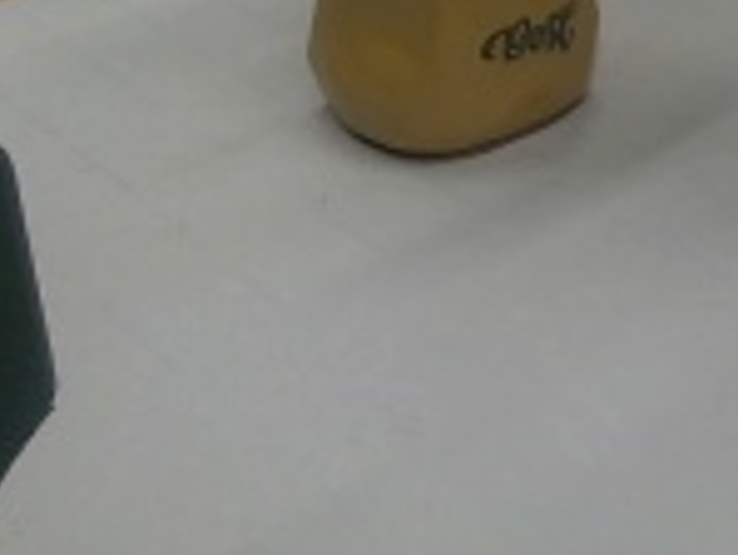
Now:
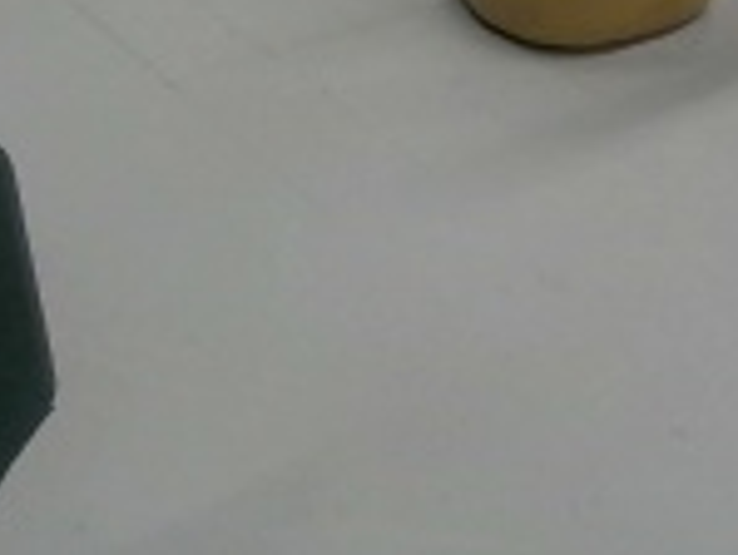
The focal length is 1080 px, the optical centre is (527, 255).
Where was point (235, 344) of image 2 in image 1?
[63, 536]
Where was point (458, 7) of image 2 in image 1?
[327, 118]
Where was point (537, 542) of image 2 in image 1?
out of view
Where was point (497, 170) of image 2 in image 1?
[358, 301]
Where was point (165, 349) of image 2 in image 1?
out of view
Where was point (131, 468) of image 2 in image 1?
out of view
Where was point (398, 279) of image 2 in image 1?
[245, 440]
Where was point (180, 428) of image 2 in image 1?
out of view
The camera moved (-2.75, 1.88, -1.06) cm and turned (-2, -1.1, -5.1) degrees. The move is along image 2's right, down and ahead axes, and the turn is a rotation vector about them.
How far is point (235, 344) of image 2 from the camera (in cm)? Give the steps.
Match in image 1: (63, 536)
Lens distortion: small
Corrected for the turn = (63, 536) rotated by (2, 1.1, 5.1) degrees = (70, 453)
Disparity in x = 70 - 235 = -165 px
Pixels from centre = 70 - 527 = -457 px
Depth = (focal length × move right - pixels from centre × move ahead) / disparity = (1080 × (-2.75) - (-457) × (-1.06)) / (-165) = (-2970 - 484.42) / (-165) = -3454.42 / (-165) = 20.9 cm
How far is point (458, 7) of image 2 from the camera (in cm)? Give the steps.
Match in image 1: (327, 118)
Lens distortion: small
Corrected for the turn = (327, 118) rotated by (2, 1.1, 5.1) degrees = (362, 64)
Disparity in x = 362 - 458 = -96 px
Pixels from centre = 362 - 527 = -165 px
Depth = (focal length × move right - pixels from centre × move ahead) / disparity = (1080 × (-2.75) - (-165) × (-1.06)) / (-96) = (-2970 - 174.9) / (-96) = -3144.9 / (-96) = 32.8 cm
